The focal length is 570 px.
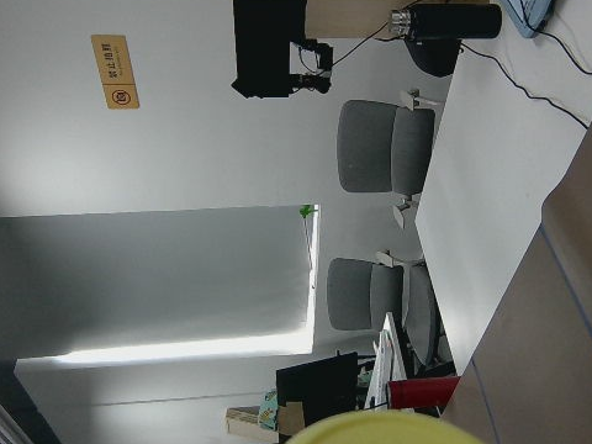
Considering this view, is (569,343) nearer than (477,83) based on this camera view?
Yes

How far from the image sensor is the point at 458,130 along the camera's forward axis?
55.68 inches

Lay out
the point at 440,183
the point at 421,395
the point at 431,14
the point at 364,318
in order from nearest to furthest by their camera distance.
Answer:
the point at 431,14 < the point at 421,395 < the point at 440,183 < the point at 364,318

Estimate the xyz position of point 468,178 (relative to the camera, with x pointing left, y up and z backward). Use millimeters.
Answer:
(-418, 106, -1363)

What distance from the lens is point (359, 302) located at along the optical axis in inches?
126.01

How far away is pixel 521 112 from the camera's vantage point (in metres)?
1.067

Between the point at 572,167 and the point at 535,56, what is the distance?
0.371 m

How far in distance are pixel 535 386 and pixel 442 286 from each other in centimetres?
75.0

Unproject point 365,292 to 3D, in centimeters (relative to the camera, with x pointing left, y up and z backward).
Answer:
(-39.3, -39.9, -320.1)

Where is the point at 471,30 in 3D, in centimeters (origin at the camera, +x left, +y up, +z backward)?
(-36.1, 39.5, -114.4)

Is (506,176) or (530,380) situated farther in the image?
(506,176)

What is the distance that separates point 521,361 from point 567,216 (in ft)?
0.931

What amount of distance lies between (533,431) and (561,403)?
0.376ft

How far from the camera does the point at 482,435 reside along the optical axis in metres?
1.077

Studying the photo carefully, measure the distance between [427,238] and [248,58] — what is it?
0.801 meters

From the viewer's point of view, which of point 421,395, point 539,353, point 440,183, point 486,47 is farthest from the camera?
point 440,183

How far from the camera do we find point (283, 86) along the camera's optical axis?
1.321m

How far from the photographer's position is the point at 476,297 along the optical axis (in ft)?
4.421

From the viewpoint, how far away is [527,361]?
0.878 meters

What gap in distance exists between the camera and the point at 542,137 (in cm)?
99.7

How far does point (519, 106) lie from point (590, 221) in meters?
0.449

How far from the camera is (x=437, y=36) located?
1.153 m

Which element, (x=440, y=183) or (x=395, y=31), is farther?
(x=440, y=183)
